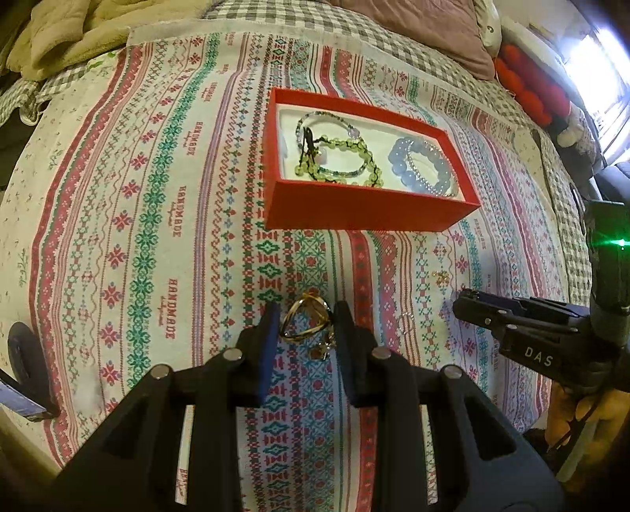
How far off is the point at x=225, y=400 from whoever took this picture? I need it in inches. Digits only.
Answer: 2.2
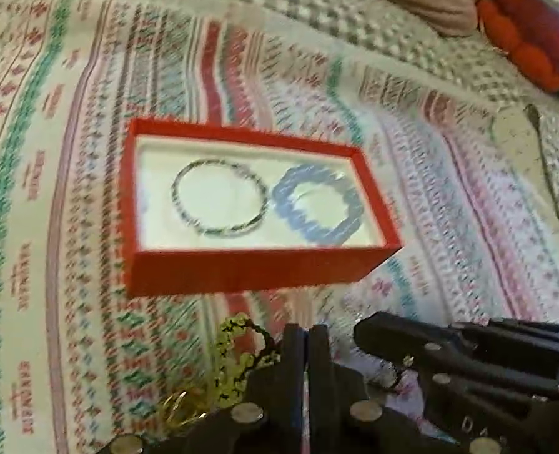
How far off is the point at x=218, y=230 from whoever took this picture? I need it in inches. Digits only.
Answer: 8.6
